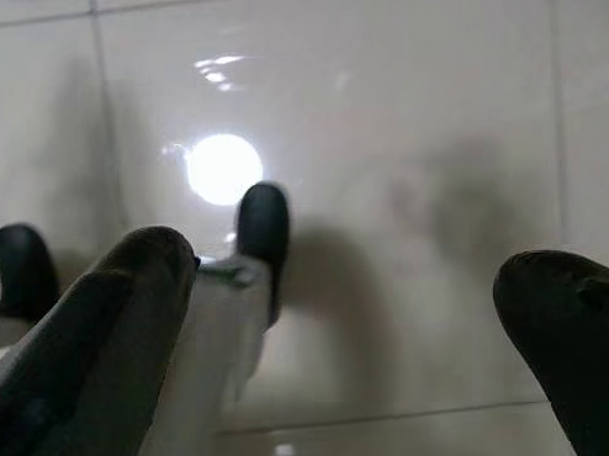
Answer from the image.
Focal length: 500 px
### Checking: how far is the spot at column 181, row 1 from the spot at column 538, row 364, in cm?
About 63.0 centimeters.

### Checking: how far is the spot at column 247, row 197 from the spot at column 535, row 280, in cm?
About 48.6 centimeters.

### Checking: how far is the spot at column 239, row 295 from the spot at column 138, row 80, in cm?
About 41.5 centimeters.

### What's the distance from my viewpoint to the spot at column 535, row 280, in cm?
8.8 centimeters, roughly.

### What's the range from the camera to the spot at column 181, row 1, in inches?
Roughly 23.9 inches.

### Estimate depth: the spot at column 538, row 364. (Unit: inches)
Maybe 3.4 inches.

